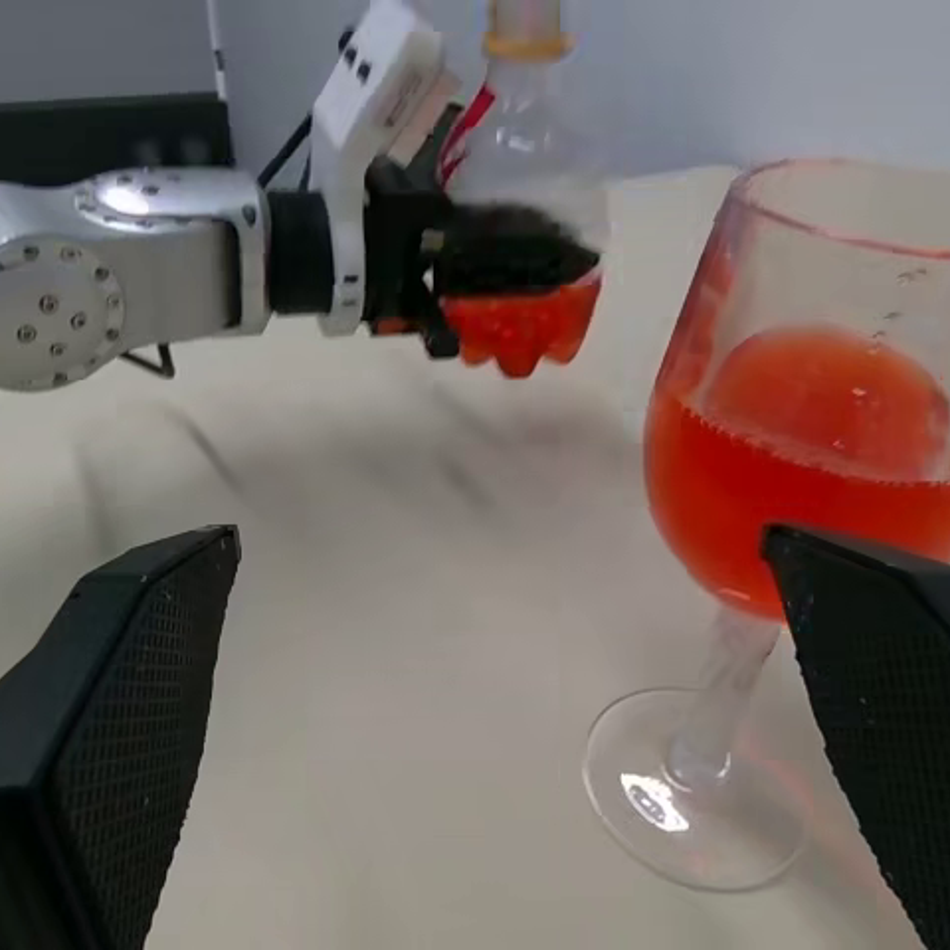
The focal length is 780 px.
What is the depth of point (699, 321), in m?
0.165
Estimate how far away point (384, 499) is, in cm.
35.4
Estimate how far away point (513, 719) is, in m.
0.259
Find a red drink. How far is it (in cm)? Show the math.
Location: (800, 495)
Edges: (654, 512), (946, 417)
Size in the image = √((946 - 654)² + (512 - 417)²) = 307 px
True size ≈ 6.1 cm
Distance from the camera = focal length × true size / size in the image = 780 × 6.1 / 307 = 15.5 cm
